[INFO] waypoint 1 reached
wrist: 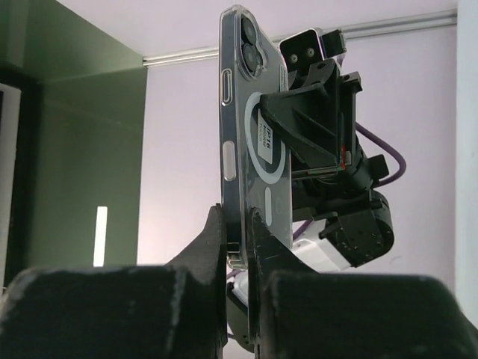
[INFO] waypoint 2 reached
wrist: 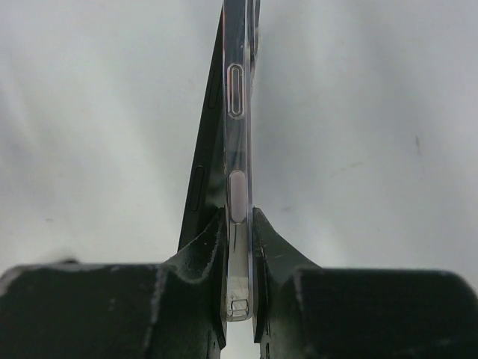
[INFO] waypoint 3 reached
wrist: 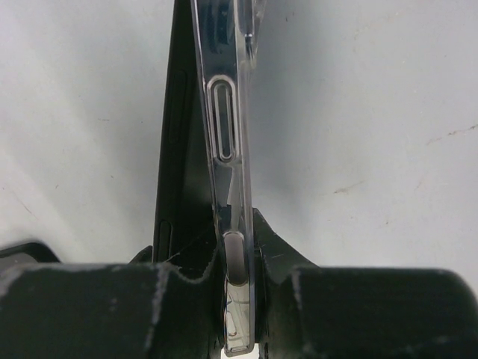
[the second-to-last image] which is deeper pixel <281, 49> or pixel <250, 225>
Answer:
Pixel <281, 49>
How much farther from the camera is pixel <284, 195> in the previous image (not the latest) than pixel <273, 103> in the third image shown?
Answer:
3.6 inches
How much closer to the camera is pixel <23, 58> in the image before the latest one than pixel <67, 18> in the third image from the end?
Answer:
22.3 inches
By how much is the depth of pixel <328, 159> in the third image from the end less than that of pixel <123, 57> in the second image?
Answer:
1.4 inches
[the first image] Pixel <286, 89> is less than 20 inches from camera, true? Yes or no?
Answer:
Yes
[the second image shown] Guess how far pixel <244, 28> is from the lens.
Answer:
4.5 inches
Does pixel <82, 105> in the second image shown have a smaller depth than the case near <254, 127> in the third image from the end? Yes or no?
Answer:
No
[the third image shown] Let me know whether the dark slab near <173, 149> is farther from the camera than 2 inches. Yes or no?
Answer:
Yes
